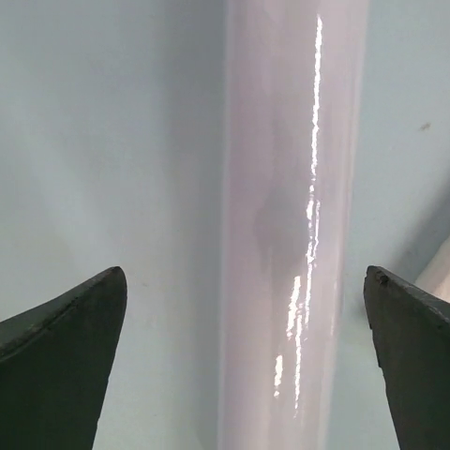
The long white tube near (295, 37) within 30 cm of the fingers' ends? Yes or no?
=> yes
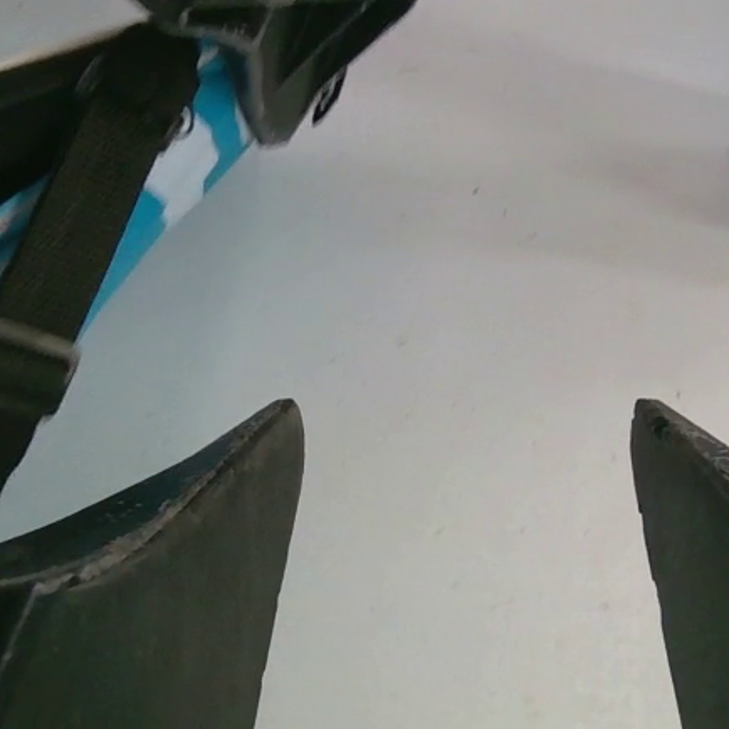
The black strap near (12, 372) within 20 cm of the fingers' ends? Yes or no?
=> yes
